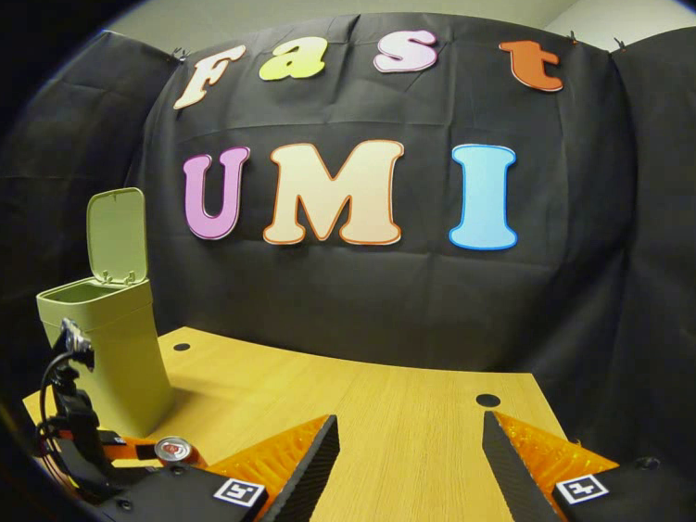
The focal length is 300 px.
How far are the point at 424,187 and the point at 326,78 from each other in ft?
1.65

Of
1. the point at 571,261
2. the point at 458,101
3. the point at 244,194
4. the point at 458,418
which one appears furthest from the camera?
the point at 244,194

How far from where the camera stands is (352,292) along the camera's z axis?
73.4 centimetres

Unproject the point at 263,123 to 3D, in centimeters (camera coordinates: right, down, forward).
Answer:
(-27.2, -46.0, 77.2)

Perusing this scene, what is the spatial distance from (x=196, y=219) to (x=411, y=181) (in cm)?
66.0

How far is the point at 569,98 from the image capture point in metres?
0.55

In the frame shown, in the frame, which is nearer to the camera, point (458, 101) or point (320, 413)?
point (320, 413)

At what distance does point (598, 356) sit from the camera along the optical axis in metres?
0.54

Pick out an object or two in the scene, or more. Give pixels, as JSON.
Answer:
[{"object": "can", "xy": [172, 450]}]

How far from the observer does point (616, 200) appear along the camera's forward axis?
52.0cm

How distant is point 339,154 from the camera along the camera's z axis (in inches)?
28.45

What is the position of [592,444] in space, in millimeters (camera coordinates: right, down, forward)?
(693, 622, 476)

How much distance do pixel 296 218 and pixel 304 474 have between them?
713 mm

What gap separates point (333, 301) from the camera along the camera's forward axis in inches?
29.54

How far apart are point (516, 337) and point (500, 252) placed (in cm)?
25.4

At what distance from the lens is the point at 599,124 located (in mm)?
520

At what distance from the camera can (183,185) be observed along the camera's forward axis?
0.86 meters

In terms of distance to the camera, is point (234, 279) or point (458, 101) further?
point (234, 279)
